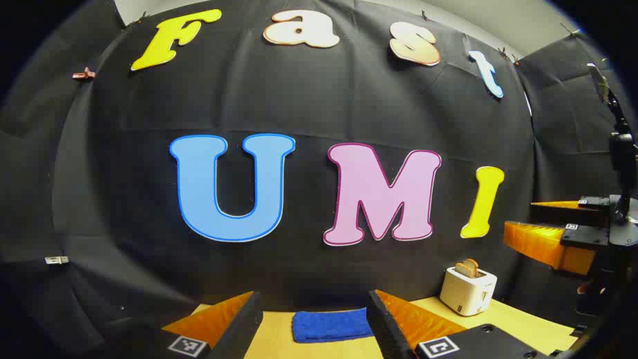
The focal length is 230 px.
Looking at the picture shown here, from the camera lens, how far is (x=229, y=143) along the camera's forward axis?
0.541 meters

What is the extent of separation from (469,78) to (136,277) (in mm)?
1507

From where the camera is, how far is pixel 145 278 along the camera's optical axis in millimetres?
528

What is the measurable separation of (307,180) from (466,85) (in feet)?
2.364

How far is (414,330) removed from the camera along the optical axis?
0.079m

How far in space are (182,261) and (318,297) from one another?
17.47 inches

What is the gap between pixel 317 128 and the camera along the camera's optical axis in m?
0.577

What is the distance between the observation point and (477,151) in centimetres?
64.9

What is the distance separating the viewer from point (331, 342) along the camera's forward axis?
0.483 meters

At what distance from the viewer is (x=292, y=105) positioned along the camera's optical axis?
568 mm

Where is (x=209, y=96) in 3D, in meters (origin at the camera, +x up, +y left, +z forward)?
(0.264, 0.300, 0.531)

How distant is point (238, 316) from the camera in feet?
0.332

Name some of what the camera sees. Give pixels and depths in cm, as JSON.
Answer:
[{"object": "black cloth wall", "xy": [310, 105], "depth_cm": 57.5}, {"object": "folded blue towel", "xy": [331, 325], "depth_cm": 54.9}, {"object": "white toaster", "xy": [468, 288], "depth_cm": 54.6}]

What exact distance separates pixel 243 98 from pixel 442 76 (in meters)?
0.662

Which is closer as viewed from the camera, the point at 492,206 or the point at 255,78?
the point at 255,78

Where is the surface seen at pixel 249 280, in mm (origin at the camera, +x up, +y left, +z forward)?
(-335, 203, 578)

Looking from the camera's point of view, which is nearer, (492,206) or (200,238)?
(200,238)

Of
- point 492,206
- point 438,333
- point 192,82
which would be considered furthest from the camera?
point 492,206
